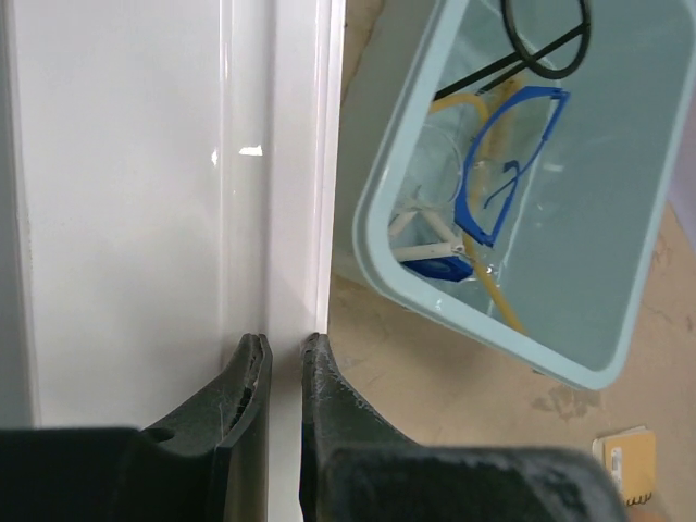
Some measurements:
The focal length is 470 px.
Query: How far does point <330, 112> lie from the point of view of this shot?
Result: about 13.4 centimeters
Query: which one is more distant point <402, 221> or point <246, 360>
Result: point <402, 221>
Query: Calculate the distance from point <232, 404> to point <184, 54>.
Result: about 9.8 centimeters
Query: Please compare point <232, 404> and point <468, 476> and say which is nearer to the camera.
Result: point <468, 476>
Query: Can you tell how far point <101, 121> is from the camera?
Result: about 12.9 centimeters
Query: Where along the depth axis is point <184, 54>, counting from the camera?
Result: about 12.8 centimeters
